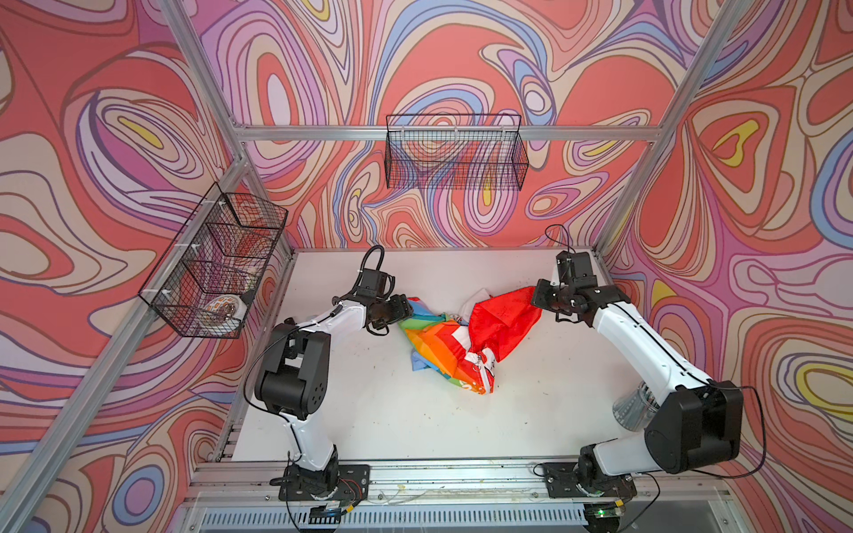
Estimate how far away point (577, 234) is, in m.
1.229
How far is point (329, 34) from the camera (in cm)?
76.2
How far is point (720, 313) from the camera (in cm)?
73.9
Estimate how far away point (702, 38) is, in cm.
75.5
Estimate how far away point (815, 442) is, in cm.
56.6
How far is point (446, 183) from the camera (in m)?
1.076
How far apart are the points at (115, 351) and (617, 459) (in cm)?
90.5
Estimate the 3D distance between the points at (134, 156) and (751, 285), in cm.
125.8
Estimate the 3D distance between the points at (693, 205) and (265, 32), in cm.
111.4
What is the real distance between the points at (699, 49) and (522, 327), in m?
0.781
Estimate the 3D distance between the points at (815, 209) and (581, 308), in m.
0.427
